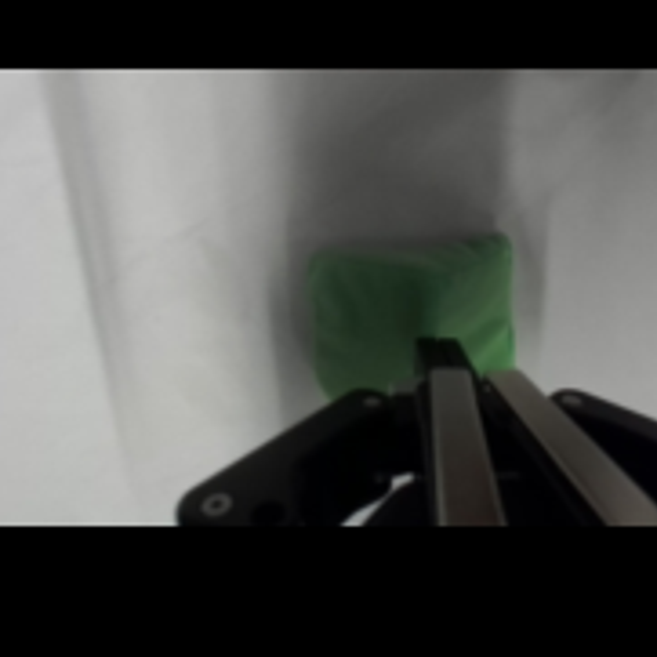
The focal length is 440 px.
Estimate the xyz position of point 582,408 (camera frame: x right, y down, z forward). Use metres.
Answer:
(0.060, 0.019, 0.102)

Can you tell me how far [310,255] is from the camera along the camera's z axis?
0.701 ft

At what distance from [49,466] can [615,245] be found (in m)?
0.319

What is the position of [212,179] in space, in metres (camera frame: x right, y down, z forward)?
(-0.054, -0.070, 0.204)

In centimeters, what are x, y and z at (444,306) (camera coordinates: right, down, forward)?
(4.8, -0.9, 17.9)

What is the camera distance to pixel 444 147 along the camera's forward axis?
197 mm

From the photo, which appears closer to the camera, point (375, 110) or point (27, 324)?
point (375, 110)

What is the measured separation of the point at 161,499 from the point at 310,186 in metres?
0.190

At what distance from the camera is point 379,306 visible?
0.185 metres

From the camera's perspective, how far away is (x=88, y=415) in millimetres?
242

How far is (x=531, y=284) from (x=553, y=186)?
1.91 inches

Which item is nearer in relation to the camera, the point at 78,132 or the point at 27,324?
the point at 78,132

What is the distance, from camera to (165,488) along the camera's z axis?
0.255 meters

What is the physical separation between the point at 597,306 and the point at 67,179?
10.43 inches

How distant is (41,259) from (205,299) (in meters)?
0.079

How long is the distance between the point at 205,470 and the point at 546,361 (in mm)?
194

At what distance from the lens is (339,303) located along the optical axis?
0.193m

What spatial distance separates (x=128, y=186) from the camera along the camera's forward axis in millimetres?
206

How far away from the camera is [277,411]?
0.240 m

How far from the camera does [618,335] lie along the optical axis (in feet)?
0.730

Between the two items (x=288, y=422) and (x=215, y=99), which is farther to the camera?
(x=288, y=422)
